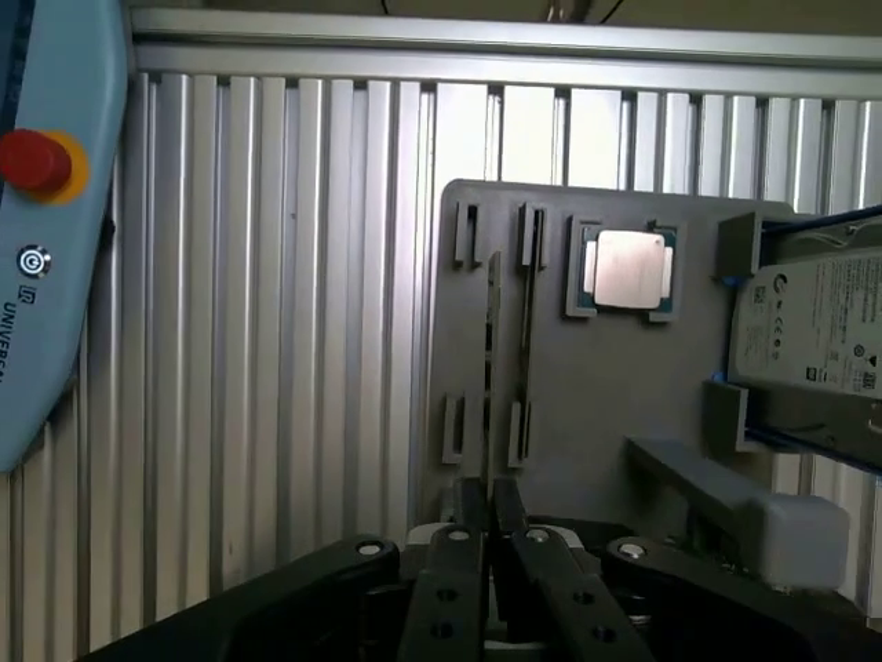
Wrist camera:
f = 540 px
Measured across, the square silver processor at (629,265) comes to 48 millimeters.
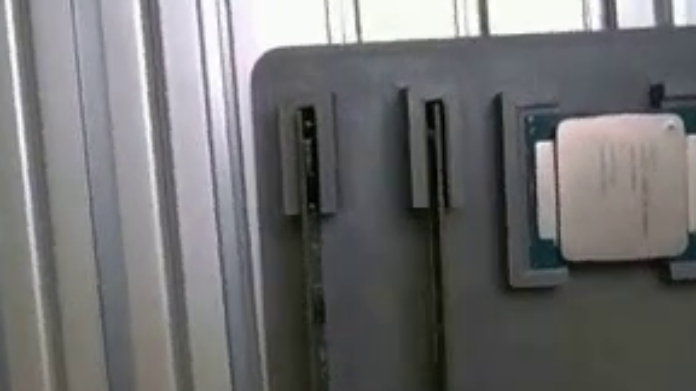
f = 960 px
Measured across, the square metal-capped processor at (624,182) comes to 38 millimeters.
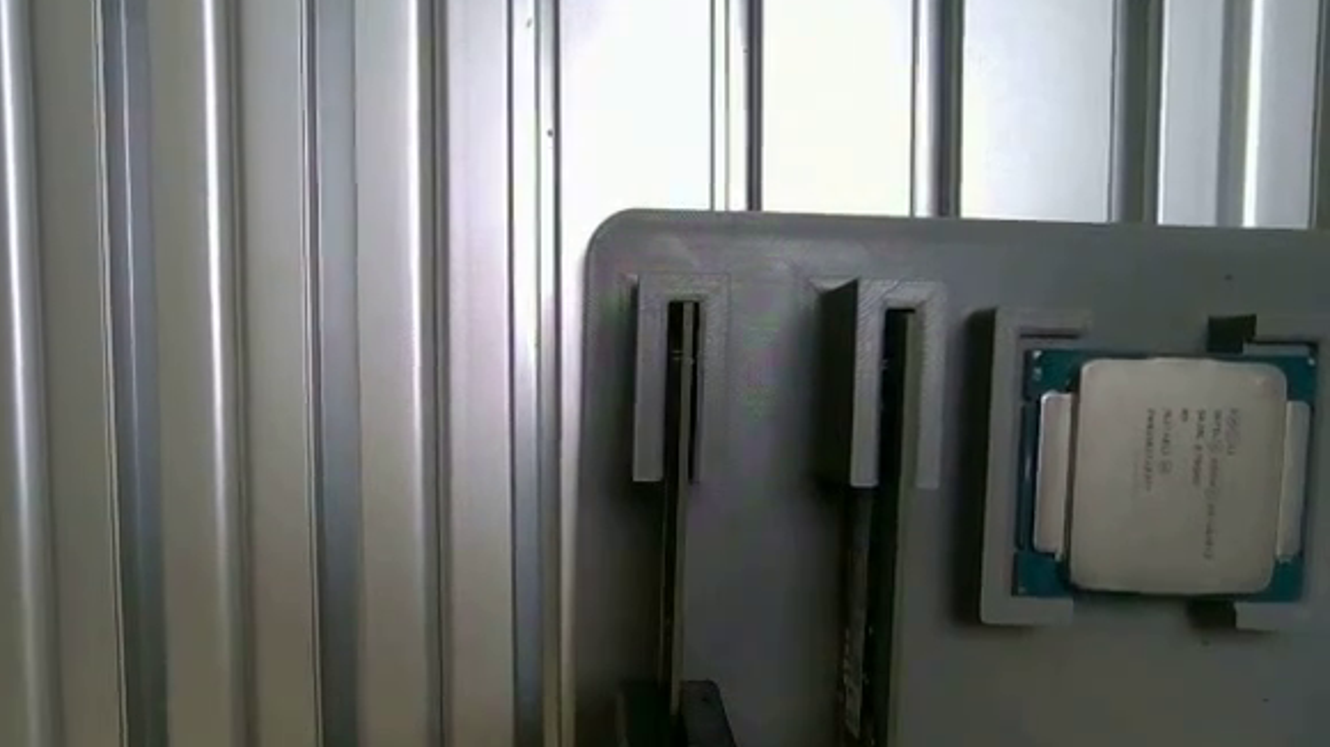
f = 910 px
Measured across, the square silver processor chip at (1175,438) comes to 38 millimeters.
